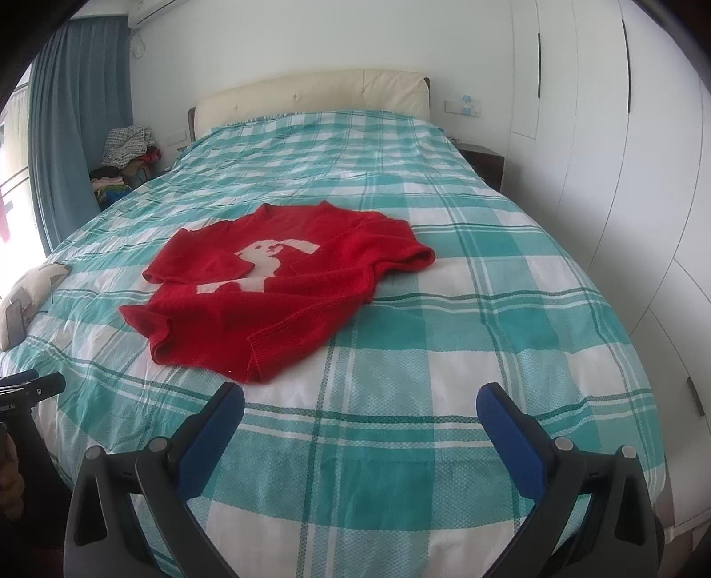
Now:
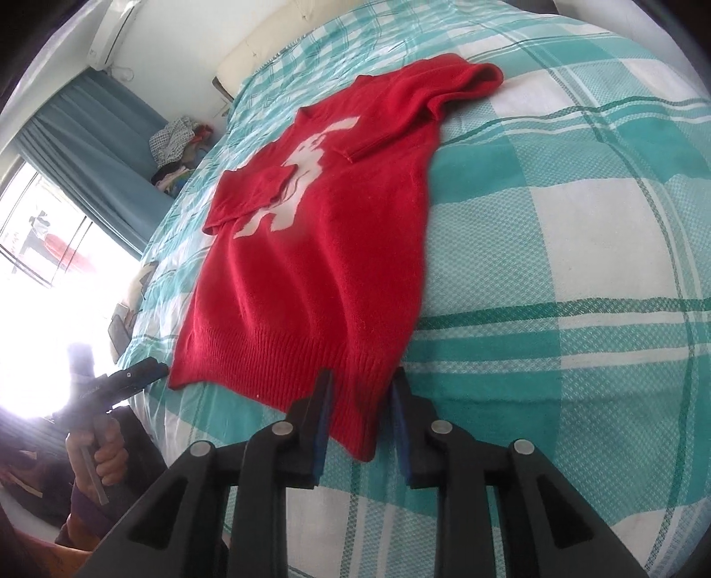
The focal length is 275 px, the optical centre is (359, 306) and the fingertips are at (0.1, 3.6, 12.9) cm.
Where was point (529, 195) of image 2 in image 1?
[427, 356]
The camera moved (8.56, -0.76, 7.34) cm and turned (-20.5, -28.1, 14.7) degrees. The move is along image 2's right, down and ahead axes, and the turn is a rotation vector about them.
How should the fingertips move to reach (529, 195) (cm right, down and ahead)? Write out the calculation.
In image 1: (427, 356)
Lens distortion: too large to triangulate
Depth ≈ 12.2 cm
Right of the camera ≈ 9.5 cm
Down from the camera ≈ -6.2 cm
Offset = (right, down, depth) − fingertips = (9.5, -6.2, 12.2) − (0.1, 3.6, 12.9) = (9.4, -9.8, -0.7) cm
Would the fingertips close on that exact spot? no
